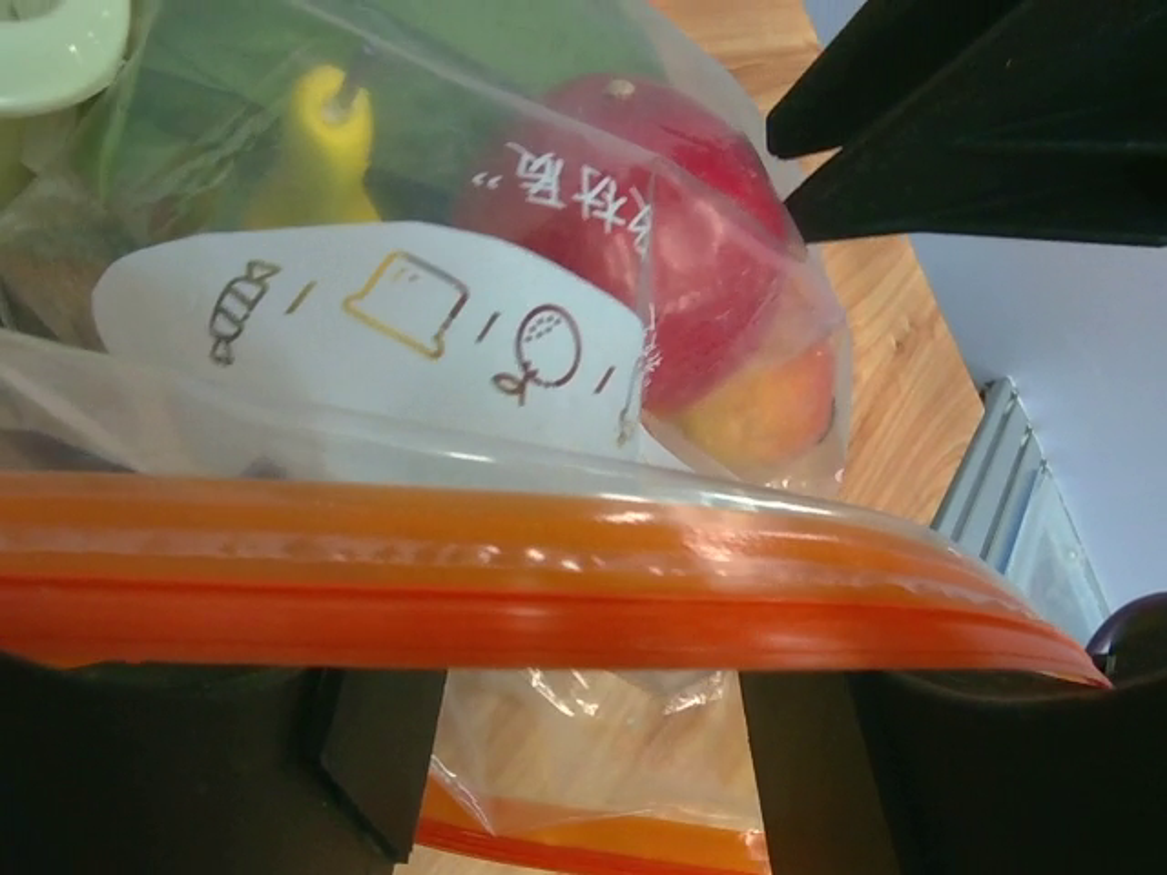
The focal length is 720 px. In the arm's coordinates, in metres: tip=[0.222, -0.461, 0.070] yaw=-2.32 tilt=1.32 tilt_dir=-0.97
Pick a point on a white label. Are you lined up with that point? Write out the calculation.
White label: at (367, 336)
Where the gripper would land if it went straight down: (451, 569)
Offset right in the image ~ -0.063 m
Offset up in the image ~ 0.012 m
Image right, in the arm's axes = (cos(yaw), sin(yaw)) = (cos(-2.32), sin(-2.32)) = (-0.681, -0.732)
Image up, in the arm's axes = (-sin(yaw), cos(yaw)) = (0.732, -0.681)
Move = offset right * image right + offset up * image up = -0.063 * (-0.681, -0.732) + 0.012 * (0.732, -0.681) = (0.052, 0.038) m
New position = tip + move = (0.222, -0.461) + (0.052, 0.038) = (0.274, -0.423) m
Length of the move = sqrt(0.052**2 + 0.038**2) = 0.064 m
Lined up (within 0.02 m)? 0.064 >= 0.02, so no
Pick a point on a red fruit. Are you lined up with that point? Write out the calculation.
Red fruit: at (684, 239)
Where the gripper would land if it went straight down: (451, 569)
Offset right in the image ~ -0.008 m (measured parallel to the ground, though from here the point appears right of the landing spot)
Offset up in the image ~ 0.050 m
Image right, in the arm's axes = (cos(yaw), sin(yaw)) = (cos(-2.32), sin(-2.32)) = (-0.681, -0.732)
Image up, in the arm's axes = (-sin(yaw), cos(yaw)) = (0.732, -0.681)
Move = offset right * image right + offset up * image up = -0.008 * (-0.681, -0.732) + 0.050 * (0.732, -0.681) = (0.042, -0.028) m
New position = tip + move = (0.222, -0.461) + (0.042, -0.028) = (0.264, -0.489) m
Length of the move = sqrt(0.042**2 + (-0.028)**2) = 0.050 m
Lined up (within 0.02 m)? 0.050 >= 0.02, so no
